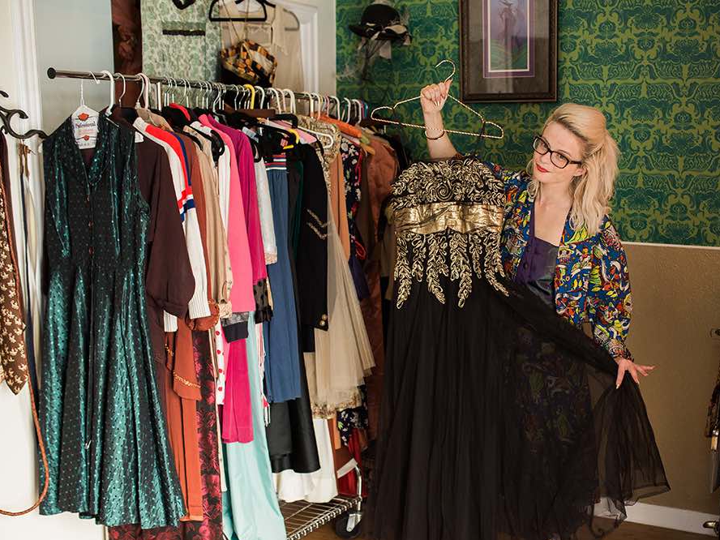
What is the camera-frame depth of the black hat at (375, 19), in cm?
378.1
